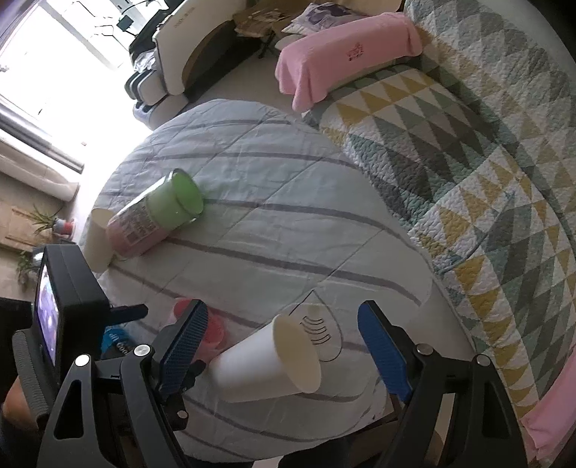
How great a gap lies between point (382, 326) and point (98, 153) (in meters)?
2.72

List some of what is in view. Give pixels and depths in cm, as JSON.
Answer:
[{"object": "patterned quilt", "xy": [473, 174], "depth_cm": 52.5}]

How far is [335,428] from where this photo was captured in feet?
0.58

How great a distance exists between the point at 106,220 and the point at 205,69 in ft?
5.12

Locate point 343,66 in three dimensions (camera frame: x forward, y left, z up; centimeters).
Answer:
(60.1, -18.5, 55.4)

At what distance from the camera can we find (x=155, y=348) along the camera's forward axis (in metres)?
0.07

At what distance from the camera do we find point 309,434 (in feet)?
0.58

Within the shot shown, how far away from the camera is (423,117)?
600mm

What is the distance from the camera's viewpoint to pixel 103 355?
19.3cm

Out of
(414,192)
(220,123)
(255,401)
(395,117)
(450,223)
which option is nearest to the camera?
(255,401)

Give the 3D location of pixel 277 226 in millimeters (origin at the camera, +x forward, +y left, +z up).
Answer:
(245, 11, 8)

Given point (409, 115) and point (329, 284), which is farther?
point (409, 115)

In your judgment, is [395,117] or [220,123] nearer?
[220,123]

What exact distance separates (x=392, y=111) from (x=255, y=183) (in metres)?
0.62

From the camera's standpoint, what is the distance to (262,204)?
0.842ft

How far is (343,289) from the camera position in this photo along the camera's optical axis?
0.21 m

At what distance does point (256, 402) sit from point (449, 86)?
1.10m

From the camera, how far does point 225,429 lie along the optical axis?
0.19 m
